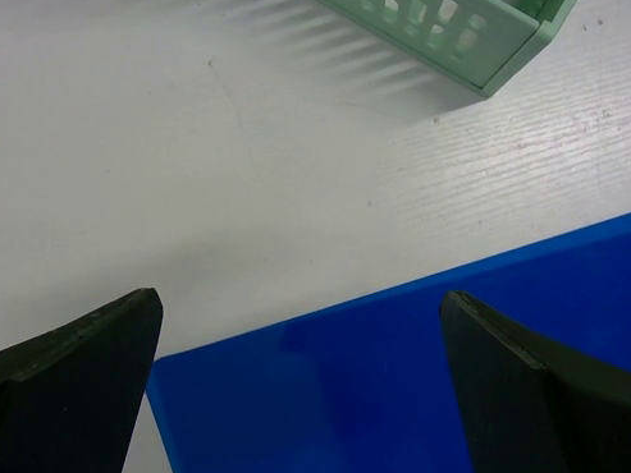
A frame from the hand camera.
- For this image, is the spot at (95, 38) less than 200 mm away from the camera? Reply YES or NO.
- NO
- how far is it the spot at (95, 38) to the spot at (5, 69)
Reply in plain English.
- Looks like 56 mm.
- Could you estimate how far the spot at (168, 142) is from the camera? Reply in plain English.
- The spot at (168, 142) sits about 274 mm away.
